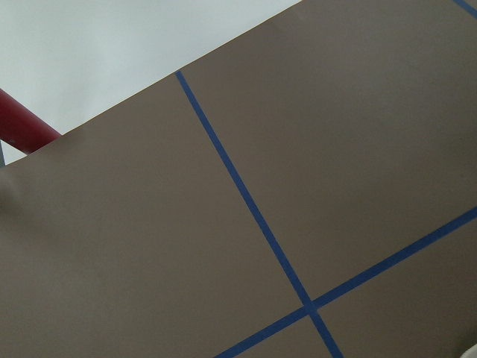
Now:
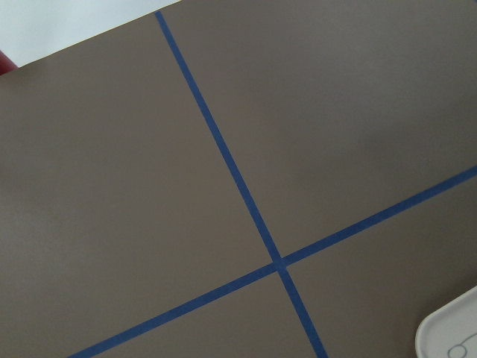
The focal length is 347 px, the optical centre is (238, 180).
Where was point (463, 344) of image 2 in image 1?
out of view
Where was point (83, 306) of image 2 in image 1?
out of view
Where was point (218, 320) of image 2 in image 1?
out of view
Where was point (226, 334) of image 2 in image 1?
out of view
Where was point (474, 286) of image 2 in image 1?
out of view
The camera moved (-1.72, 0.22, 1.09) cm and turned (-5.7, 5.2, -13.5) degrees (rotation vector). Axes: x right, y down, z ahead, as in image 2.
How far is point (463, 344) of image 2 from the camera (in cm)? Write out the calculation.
Same point in image 1: out of view, so can't triangulate
Estimated depth ≈ 35.5 cm
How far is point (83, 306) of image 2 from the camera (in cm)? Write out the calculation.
Same point in image 1: out of view, so can't triangulate
Estimated depth ≈ 38.4 cm
